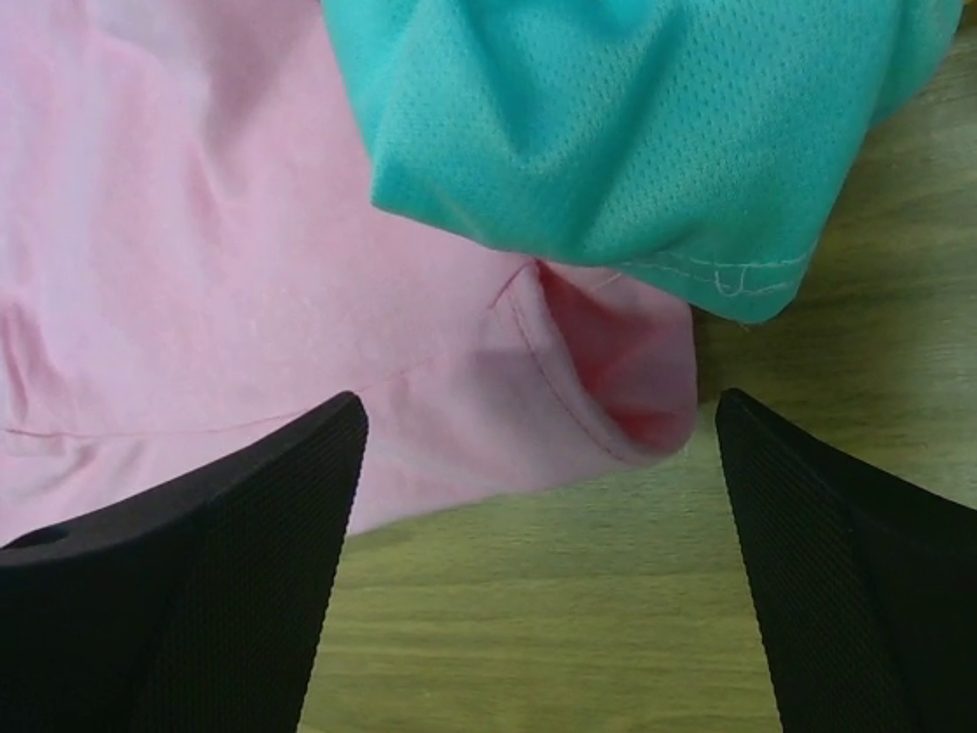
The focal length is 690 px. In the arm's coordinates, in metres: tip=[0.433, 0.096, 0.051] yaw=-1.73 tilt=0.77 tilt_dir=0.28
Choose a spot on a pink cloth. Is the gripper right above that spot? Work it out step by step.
Pink cloth: pixel (203, 277)
Spot straight below the gripper: (558, 391)
Error right in the picture ~ -0.129 m
Error up in the picture ~ 0.020 m
Picture right, in the arm's axes = (cos(yaw), sin(yaw)) = (cos(-1.73), sin(-1.73)) = (-0.159, -0.987)
Picture up, in the arm's axes = (-sin(yaw), cos(yaw)) = (0.987, -0.159)
Move = error right * picture right + error up * picture up = -0.129 * (-0.159, -0.987) + 0.020 * (0.987, -0.159) = (0.040, 0.124) m
Target = tip + move = (0.433, 0.096) + (0.040, 0.124) = (0.473, 0.220) m
Length of the move = sqrt(0.040**2 + 0.124**2) = 0.130 m
Lined up (within 0.02 m)? 0.130 >= 0.02, so no
